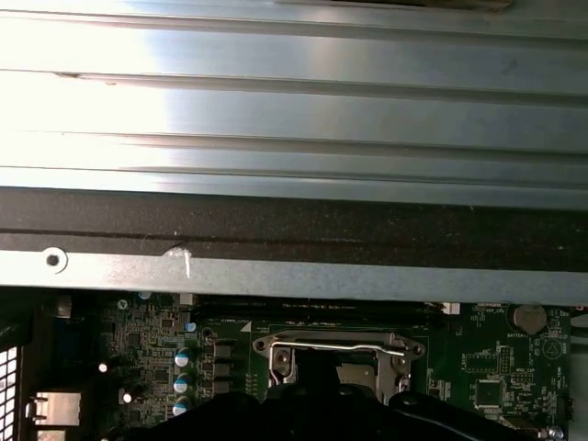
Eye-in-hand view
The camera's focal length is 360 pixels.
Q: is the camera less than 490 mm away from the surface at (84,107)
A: yes
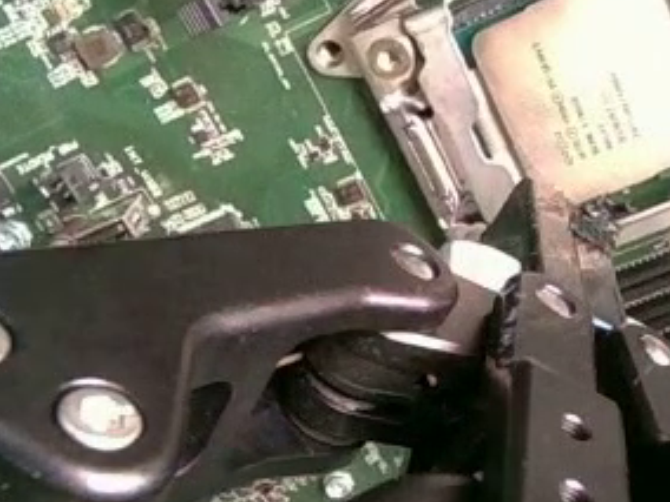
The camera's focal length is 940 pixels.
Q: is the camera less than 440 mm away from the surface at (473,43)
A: yes
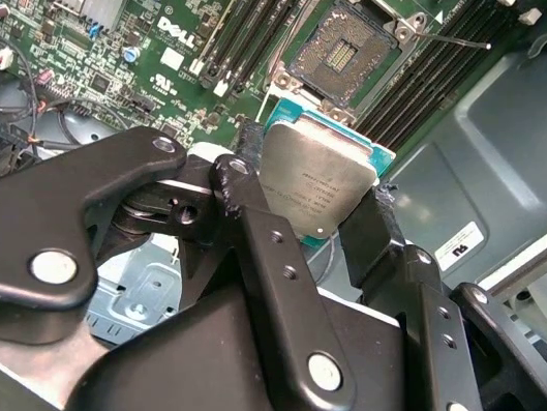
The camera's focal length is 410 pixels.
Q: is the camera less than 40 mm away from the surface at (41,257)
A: no
